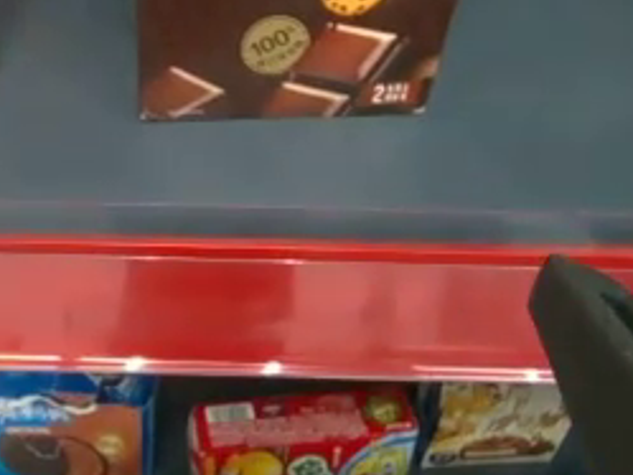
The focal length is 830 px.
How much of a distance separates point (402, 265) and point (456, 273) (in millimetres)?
15

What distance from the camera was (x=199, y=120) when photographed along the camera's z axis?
0.254m

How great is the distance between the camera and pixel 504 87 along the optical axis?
0.284m

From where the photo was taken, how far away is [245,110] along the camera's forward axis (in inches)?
10.03

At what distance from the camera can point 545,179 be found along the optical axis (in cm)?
25.3

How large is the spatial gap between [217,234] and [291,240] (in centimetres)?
2.0

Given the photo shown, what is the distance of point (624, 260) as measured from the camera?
243 millimetres

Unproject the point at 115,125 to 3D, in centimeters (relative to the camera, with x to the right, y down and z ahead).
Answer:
(-6.0, -3.4, 24.7)

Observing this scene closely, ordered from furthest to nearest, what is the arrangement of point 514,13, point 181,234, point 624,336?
point 514,13 → point 181,234 → point 624,336

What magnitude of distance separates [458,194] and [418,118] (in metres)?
0.035

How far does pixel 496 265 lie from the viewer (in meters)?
0.238

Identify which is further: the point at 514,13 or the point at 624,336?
the point at 514,13

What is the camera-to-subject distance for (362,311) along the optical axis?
0.238m

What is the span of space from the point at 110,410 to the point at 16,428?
7.2cm

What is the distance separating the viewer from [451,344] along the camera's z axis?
0.246 meters

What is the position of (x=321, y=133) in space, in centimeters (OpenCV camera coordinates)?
(0.0, -3.0, 25.6)

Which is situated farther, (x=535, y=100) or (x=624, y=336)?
(x=535, y=100)

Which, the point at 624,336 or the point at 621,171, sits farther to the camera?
the point at 621,171

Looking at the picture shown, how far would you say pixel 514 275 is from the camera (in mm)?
240

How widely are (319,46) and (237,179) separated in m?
0.044

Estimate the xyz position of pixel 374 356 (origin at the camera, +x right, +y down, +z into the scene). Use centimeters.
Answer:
(1.6, 3.5, 24.6)

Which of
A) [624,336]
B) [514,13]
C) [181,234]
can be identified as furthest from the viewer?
[514,13]

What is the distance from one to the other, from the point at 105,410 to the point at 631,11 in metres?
0.378
